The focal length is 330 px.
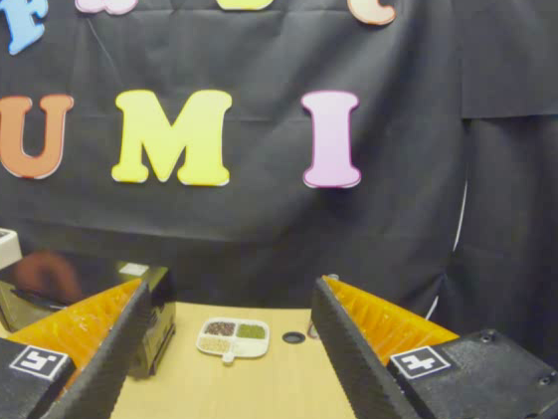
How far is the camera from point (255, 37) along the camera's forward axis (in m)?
0.730

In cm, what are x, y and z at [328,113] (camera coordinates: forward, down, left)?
(77.1, -27.2, -13.4)

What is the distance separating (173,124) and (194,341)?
608 millimetres

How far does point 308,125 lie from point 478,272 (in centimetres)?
65.1

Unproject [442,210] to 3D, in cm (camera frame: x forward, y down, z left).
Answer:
(83.9, 2.1, -48.0)

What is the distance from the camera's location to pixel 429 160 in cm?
81.1

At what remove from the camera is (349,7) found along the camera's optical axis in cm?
72.4

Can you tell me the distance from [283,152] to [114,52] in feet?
1.901

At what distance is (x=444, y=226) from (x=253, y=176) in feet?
1.921

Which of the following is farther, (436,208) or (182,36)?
(436,208)

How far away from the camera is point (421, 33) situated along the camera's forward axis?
742 mm

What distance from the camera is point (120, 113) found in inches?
28.58

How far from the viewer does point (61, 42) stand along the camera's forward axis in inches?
25.78

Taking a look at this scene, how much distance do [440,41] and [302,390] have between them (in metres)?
1.069

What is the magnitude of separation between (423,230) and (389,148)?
284 mm

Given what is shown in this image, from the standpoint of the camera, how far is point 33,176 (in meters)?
0.712

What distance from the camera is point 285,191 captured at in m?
0.802

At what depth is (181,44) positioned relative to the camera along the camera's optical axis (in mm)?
717

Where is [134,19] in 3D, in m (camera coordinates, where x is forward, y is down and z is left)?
(0.678, -0.613, 0.401)
